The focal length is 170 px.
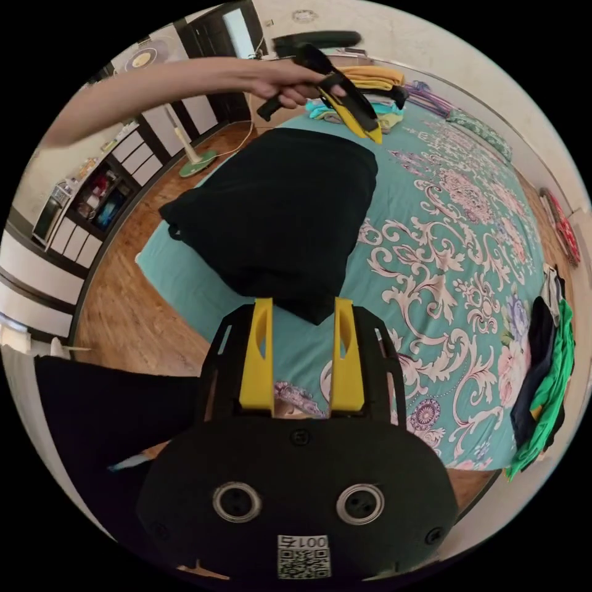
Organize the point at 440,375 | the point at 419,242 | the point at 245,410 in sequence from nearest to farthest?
the point at 245,410 → the point at 440,375 → the point at 419,242

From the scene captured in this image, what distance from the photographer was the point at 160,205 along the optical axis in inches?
48.57

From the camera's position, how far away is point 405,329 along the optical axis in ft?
0.71

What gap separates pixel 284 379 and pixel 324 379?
5.2 centimetres

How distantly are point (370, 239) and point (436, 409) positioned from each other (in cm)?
29.1

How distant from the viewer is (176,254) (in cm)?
29.9

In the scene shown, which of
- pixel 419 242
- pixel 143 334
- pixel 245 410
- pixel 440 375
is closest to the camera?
pixel 245 410

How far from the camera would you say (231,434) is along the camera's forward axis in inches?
1.73

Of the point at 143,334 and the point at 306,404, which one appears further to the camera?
the point at 143,334

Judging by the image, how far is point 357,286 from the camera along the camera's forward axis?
9.69 inches

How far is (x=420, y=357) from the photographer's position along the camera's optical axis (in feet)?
0.66

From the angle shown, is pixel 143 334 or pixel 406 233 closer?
pixel 406 233

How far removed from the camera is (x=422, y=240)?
258 millimetres

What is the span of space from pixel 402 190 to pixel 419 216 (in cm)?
7.7

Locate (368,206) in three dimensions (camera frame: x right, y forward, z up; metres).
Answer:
(0.131, 0.277, 0.176)

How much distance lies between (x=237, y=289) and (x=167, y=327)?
1052mm

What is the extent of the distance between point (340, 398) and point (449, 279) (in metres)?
0.32

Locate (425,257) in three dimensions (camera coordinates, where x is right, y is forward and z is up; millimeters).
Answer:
(223, 249, 78)

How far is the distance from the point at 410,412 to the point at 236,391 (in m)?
0.24

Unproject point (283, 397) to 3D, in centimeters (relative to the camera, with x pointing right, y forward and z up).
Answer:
(-1.8, 21.2, -12.8)

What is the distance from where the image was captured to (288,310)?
238 mm

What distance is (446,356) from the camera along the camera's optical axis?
0.20 meters

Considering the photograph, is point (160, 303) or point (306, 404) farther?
point (160, 303)
